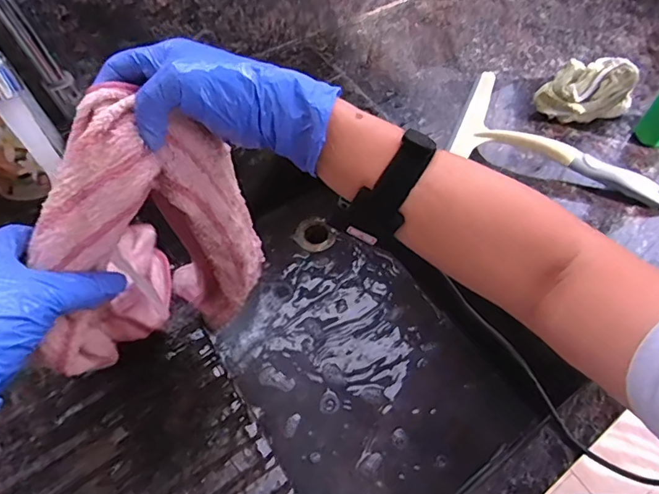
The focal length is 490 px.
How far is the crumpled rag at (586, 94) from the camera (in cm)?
57.3
